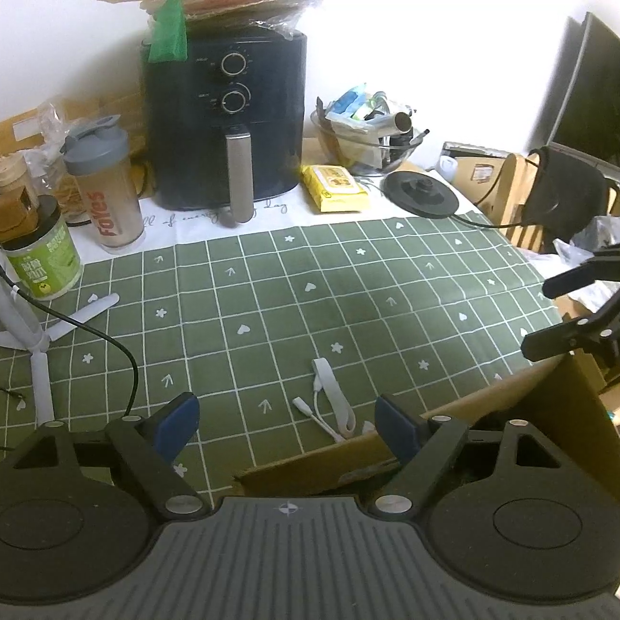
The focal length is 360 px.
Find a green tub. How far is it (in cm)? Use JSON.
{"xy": [40, 260], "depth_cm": 37.1}
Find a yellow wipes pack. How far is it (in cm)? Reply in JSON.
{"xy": [334, 189], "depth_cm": 55.0}
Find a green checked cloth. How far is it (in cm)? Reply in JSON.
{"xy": [338, 296], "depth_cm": 45.6}
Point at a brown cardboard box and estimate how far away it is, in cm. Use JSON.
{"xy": [543, 415], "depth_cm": 23.7}
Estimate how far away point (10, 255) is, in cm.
34.6
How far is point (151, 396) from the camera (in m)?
0.35
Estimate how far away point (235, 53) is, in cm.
35.2
